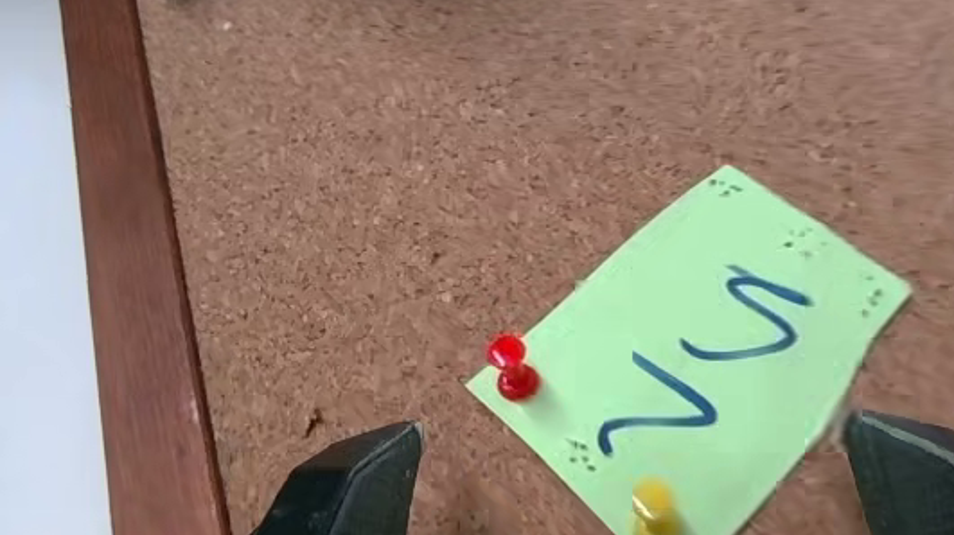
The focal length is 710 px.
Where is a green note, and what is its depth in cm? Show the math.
Position in the image: (737, 316)
Endpoints: (609, 258), (803, 451)
Size in pixels = √((803 − 609)² + (451 − 258)²) = 274 px
Real size ≈ 5.3 cm
Depth = focal length × real size / size in pixels = 710 × 5.3 / 274 = 13.7 cm
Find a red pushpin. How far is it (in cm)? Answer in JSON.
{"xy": [516, 385], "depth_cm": 12.8}
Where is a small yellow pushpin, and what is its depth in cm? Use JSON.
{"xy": [653, 501], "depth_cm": 11.2}
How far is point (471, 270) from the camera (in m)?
0.143
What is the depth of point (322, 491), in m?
0.075
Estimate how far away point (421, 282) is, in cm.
14.2
